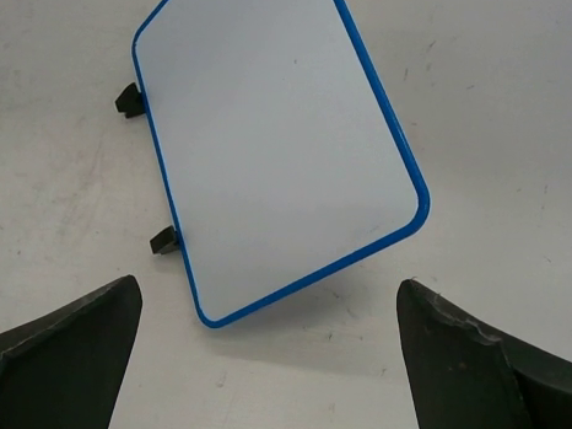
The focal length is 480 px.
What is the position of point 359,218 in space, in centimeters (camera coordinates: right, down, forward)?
(4.5, 0.3, 29.8)

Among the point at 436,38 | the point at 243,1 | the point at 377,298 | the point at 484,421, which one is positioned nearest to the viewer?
the point at 484,421

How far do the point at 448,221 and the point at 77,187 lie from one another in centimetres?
34.3

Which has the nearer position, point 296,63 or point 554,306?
point 296,63

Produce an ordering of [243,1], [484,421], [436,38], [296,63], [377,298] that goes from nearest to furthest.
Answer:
[484,421], [296,63], [243,1], [377,298], [436,38]

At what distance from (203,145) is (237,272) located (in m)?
0.110

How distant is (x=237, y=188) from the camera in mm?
367

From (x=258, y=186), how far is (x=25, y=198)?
24.6 centimetres

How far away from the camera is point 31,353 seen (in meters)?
0.085

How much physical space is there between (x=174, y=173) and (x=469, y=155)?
10.53 inches

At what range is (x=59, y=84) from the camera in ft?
1.616

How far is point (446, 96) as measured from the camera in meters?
0.467

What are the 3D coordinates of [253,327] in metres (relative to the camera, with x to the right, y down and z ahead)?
(-0.027, 0.095, 0.401)

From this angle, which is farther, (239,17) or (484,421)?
(239,17)

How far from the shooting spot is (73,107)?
0.482 m

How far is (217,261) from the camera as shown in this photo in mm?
375

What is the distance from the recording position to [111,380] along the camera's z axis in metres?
0.124

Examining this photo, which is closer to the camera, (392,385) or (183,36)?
(392,385)

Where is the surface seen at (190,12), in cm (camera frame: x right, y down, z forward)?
(-8.2, -17.3, 42.0)

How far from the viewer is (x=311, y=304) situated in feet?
1.332

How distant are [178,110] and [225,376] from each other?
22.9 cm

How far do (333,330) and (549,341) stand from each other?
17.7 cm

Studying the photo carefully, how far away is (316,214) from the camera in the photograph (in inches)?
12.58
